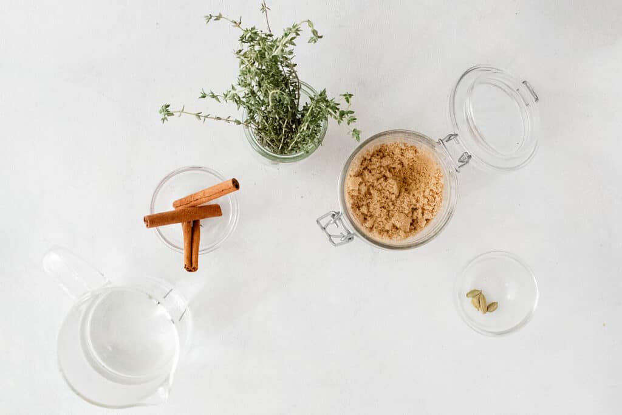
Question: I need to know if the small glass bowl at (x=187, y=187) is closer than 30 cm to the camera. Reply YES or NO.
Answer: NO.

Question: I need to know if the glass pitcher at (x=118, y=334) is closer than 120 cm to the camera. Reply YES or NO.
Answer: YES.

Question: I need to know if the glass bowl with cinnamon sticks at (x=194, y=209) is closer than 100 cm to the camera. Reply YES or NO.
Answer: YES.

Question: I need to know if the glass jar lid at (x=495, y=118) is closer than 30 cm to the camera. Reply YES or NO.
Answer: NO.

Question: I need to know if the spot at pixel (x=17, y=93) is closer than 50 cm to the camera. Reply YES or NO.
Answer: NO.

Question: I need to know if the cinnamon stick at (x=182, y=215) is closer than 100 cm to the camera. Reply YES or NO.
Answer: YES.

